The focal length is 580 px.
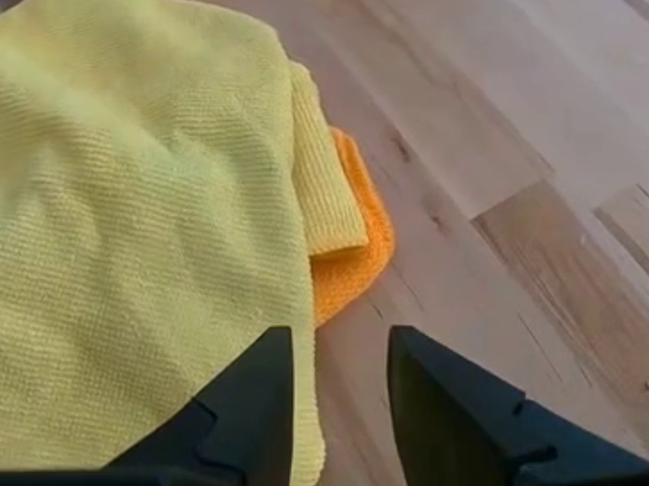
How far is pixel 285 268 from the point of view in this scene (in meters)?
0.184

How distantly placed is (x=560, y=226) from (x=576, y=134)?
0.152 feet

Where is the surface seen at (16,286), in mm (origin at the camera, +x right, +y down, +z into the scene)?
(-93, 13, 171)

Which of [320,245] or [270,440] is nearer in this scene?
[270,440]

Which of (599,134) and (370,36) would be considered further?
(370,36)

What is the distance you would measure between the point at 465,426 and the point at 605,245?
188 millimetres

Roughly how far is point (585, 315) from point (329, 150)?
0.370ft

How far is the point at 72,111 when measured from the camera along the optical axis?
0.189 meters

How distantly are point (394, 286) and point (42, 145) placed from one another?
135 mm

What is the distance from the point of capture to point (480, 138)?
10.08 inches

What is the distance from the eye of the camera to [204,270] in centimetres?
17.9

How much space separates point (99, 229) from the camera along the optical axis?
0.176 meters

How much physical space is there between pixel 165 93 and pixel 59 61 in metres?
0.061

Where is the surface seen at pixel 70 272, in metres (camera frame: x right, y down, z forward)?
(-0.078, 0.009, 0.173)

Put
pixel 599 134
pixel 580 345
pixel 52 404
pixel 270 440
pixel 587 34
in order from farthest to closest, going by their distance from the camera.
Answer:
pixel 587 34 → pixel 599 134 → pixel 580 345 → pixel 52 404 → pixel 270 440

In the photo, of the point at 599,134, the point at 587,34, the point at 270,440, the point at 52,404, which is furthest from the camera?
the point at 587,34

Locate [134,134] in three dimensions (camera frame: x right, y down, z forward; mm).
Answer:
(-63, -36, 189)

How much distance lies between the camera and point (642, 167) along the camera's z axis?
24.8cm

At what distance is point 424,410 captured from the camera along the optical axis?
84 millimetres

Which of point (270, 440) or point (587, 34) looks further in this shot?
point (587, 34)

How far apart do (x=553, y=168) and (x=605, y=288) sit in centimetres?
5.5

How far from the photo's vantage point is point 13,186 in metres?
0.184

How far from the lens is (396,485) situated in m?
0.194
